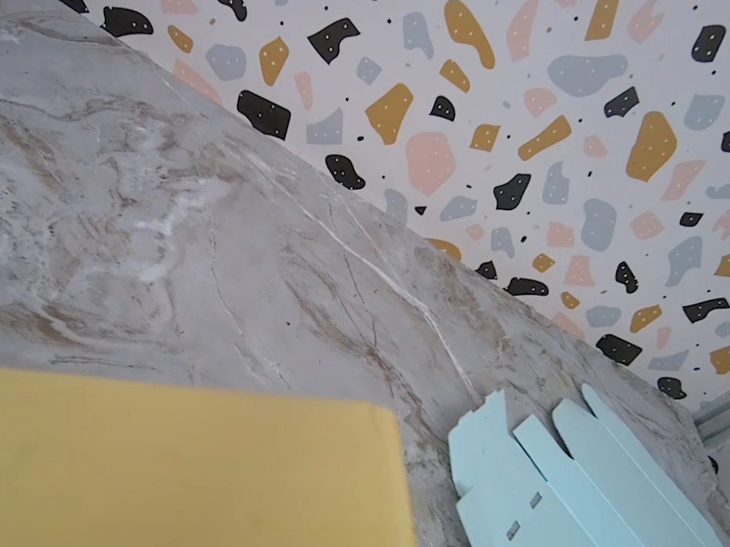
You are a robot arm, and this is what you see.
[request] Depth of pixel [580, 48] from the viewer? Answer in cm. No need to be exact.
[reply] 50
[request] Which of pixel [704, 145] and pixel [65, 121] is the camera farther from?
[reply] pixel [704, 145]
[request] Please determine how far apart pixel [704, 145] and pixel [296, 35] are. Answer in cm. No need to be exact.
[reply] 40
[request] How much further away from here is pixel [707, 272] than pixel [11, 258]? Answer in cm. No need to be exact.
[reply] 34
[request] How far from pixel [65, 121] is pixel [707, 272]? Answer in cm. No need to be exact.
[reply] 64
